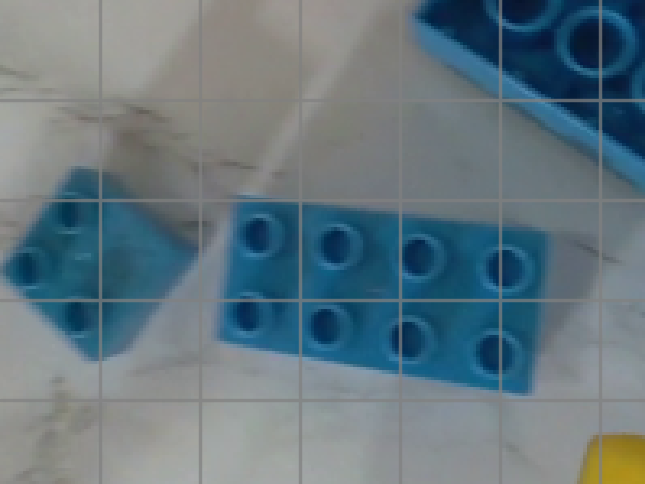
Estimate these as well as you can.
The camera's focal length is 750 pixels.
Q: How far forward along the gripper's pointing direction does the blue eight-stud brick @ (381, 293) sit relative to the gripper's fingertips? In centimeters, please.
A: 5.6
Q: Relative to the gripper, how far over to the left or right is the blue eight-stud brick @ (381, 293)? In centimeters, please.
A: 2.7 to the right
